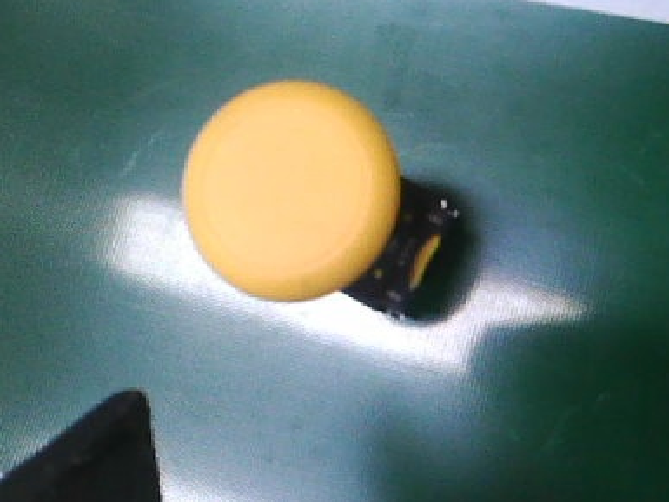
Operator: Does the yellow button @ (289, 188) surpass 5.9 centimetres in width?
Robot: No
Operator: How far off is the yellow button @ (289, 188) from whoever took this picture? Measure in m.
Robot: 0.142 metres.
